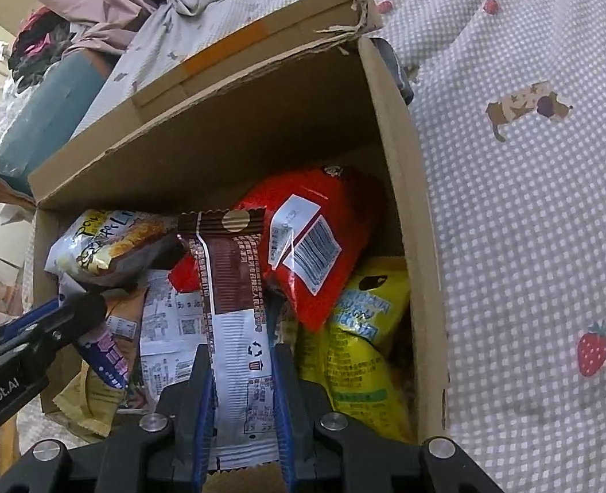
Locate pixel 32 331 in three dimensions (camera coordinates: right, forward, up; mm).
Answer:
(-114, 115, -36)

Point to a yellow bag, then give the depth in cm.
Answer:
(350, 343), 15.2 cm

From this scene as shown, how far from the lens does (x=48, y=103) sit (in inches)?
20.25

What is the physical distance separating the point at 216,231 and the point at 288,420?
2.92 inches

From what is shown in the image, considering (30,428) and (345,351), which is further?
(30,428)

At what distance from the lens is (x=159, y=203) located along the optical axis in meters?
0.27

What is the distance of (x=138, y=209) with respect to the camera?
28.1cm

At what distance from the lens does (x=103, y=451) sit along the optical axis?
6.2 cm

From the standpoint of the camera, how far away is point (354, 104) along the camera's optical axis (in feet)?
0.54

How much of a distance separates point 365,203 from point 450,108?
0.462 ft

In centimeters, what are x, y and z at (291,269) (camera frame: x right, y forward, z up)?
(-0.4, 14.3, -0.9)

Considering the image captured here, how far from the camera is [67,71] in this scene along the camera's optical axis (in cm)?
58.3

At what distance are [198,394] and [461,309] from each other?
0.533 feet

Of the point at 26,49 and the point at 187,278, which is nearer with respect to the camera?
the point at 187,278

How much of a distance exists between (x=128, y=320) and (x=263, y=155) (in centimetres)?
14.2

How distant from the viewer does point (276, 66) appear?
0.439 ft

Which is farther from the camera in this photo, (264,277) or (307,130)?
(307,130)

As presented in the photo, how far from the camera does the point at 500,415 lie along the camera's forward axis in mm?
156
